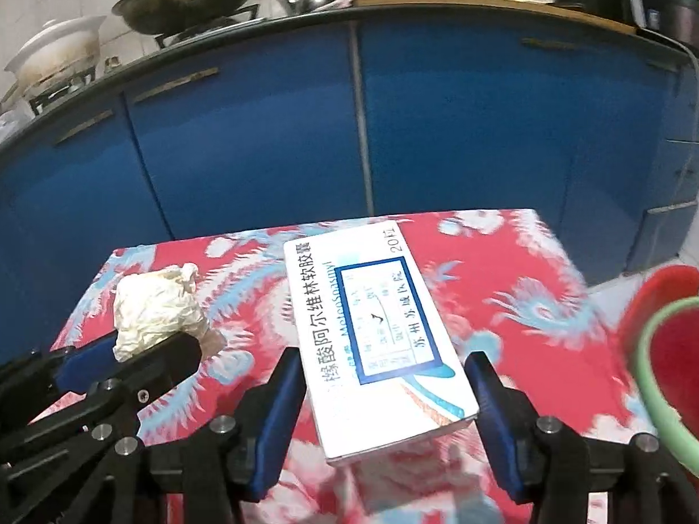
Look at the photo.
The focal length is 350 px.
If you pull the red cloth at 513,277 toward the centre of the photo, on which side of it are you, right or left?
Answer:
left
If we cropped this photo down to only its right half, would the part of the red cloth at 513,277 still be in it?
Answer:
yes
